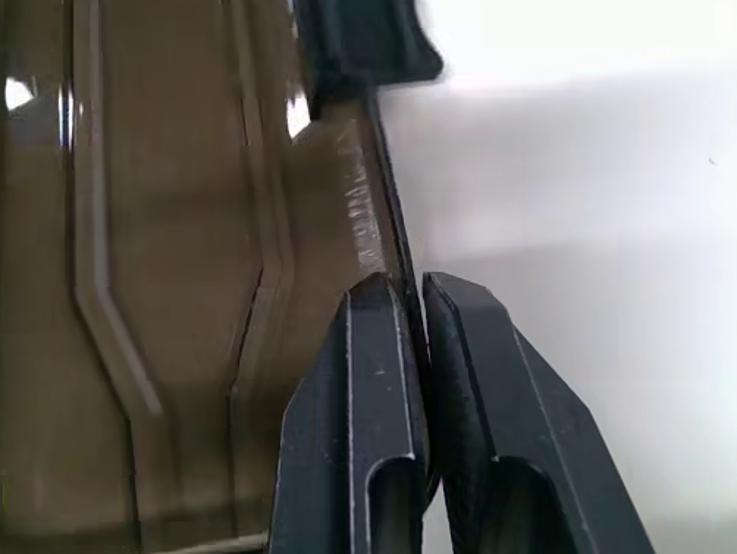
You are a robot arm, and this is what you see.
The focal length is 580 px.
Q1. Give me the depth of point (6, 181).
A) 61 mm B) 107 mm C) 186 mm
A1. B) 107 mm

Q2. Find the distance between point (144, 503) and the camera.
A) 43 mm B) 21 mm C) 90 mm D) 10 mm
A2. C) 90 mm

Q3. Tell me how far into the scene point (140, 166) sits, measured from the camera.
A) 59 mm B) 207 mm C) 111 mm
A3. C) 111 mm

Q4. Tell me the distance between the camera and point (281, 460).
A) 33 mm B) 61 mm
A4. B) 61 mm

Q5. depth from camera for point (35, 209)
A) 70 mm B) 106 mm
A5. B) 106 mm

